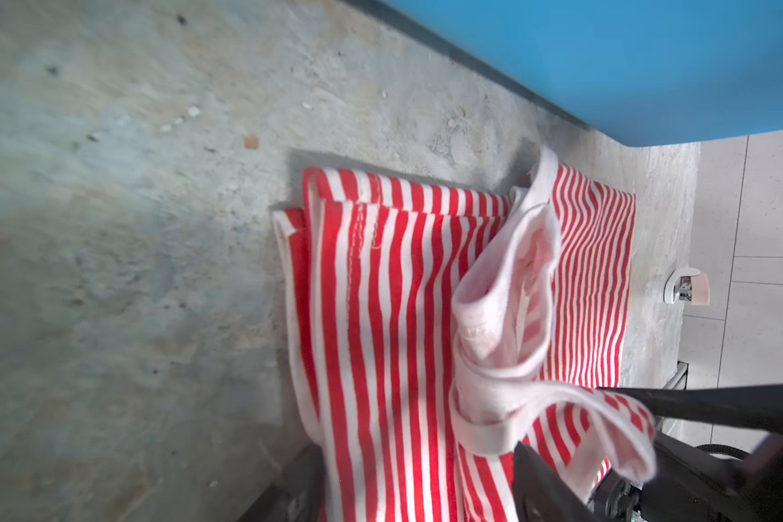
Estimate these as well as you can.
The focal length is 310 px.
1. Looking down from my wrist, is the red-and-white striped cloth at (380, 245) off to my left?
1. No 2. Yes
2
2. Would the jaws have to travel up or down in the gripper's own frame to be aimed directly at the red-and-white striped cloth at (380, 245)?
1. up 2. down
1
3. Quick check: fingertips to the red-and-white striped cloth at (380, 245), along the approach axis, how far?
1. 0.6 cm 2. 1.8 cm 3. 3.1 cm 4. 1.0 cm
3
